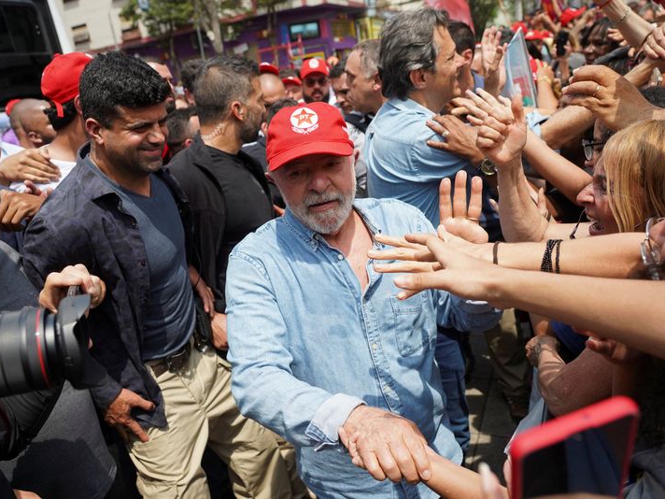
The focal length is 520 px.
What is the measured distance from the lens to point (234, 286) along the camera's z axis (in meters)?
1.73

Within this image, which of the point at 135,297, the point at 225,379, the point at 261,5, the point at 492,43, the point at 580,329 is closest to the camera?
the point at 580,329

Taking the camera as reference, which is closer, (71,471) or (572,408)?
(572,408)

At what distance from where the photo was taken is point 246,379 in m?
1.53

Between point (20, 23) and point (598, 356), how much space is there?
24.8 feet

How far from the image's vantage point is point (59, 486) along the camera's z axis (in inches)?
74.3

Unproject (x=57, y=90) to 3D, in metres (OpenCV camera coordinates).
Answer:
(-1.59, -0.92, 3.02)

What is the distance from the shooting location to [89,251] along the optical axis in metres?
2.20

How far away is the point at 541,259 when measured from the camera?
5.40 ft

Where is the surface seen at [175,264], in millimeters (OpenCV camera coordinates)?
(-776, 76, 2569)

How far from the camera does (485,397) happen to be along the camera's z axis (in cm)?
385

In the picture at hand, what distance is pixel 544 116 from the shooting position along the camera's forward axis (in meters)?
3.16

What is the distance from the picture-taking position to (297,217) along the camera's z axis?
6.05 ft

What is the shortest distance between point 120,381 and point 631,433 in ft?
7.07

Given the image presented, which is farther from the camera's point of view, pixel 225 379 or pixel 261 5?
pixel 261 5

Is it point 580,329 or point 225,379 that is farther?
point 225,379

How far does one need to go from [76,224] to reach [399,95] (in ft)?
5.87

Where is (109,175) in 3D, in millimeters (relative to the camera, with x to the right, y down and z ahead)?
(-1054, -351, 2469)

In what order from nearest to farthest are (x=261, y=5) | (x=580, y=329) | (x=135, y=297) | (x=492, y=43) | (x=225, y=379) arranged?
(x=580, y=329) < (x=135, y=297) < (x=225, y=379) < (x=492, y=43) < (x=261, y=5)

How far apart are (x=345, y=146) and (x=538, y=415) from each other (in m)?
1.15

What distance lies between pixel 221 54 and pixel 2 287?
2623mm

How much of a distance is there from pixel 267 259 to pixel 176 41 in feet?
131

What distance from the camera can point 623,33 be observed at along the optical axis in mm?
3010
